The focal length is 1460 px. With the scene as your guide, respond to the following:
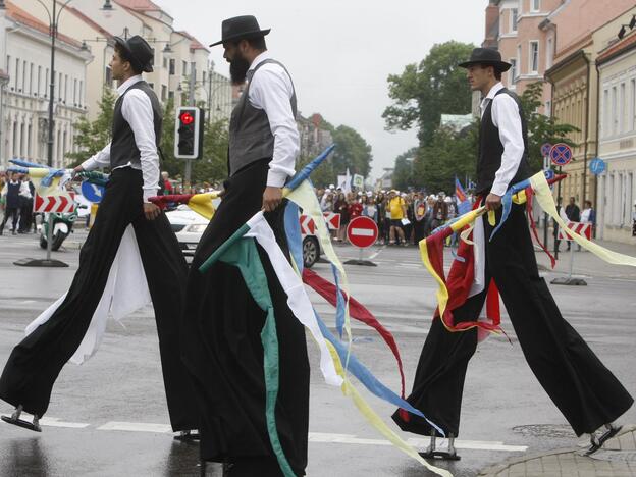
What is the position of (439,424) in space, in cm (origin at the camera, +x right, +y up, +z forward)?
(64, -97, 763)

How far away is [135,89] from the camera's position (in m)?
8.10

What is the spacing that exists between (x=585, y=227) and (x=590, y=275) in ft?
23.0

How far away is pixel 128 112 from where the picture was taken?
8.00 meters

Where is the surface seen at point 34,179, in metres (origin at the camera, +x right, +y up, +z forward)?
(-1.76, 0.36, 9.05)

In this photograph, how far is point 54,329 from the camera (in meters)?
7.81

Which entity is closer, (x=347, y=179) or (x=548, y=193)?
(x=548, y=193)

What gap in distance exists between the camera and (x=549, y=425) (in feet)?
28.5

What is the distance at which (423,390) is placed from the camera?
7.74m

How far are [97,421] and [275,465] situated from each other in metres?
2.19

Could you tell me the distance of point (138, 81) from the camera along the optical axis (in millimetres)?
8216

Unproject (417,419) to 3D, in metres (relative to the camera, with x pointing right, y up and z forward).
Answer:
(0.53, -0.96, 7.72)

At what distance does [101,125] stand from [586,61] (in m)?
22.7

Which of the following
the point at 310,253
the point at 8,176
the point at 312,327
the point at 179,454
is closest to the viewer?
the point at 312,327

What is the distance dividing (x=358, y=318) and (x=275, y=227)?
57cm

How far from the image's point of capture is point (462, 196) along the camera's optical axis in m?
8.90

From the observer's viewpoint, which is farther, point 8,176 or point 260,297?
point 8,176

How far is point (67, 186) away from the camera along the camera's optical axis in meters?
9.25

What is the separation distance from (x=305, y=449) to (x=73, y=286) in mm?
2046

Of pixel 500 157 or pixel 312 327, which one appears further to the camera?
pixel 500 157

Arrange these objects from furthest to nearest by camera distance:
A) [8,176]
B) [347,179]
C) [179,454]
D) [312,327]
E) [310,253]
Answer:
[347,179] > [8,176] > [310,253] > [179,454] > [312,327]

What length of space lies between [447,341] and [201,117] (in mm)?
20998

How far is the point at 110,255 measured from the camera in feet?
25.8
